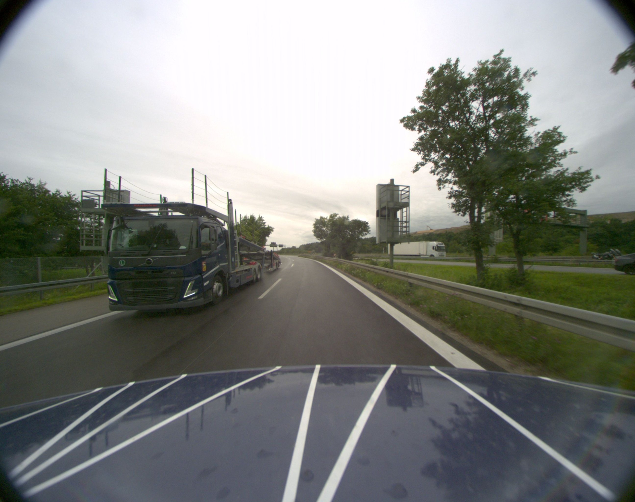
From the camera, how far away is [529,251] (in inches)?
520

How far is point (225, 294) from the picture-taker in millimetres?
7740

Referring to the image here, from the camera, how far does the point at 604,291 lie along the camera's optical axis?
39.7 feet

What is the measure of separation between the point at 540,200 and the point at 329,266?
1631 centimetres

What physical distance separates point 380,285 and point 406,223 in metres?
5.39

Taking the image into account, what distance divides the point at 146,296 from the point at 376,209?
1186 cm

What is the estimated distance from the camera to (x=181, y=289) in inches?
226

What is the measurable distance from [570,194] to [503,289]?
9519 millimetres

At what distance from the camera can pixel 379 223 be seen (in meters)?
13.5

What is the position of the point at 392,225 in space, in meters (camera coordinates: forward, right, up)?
(13.20, 4.35, 1.65)

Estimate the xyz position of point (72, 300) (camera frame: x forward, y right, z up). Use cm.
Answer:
(933, -1032, -195)

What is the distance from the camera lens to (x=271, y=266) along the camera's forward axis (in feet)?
58.4

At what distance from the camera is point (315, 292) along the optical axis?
359 inches

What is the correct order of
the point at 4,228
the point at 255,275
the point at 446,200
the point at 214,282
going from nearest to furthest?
the point at 214,282
the point at 446,200
the point at 255,275
the point at 4,228

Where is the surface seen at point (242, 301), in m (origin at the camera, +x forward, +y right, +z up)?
(8.04, -2.73, -1.74)

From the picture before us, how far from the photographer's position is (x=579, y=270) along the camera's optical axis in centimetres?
1699

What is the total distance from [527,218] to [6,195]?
45.6 metres

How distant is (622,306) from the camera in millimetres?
10146

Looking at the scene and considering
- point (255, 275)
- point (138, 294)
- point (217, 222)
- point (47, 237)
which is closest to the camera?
point (138, 294)

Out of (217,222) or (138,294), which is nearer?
(138,294)

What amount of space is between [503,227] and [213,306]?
54.9ft

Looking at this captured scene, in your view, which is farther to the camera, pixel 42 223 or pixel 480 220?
pixel 42 223

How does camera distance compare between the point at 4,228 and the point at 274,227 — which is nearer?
the point at 4,228
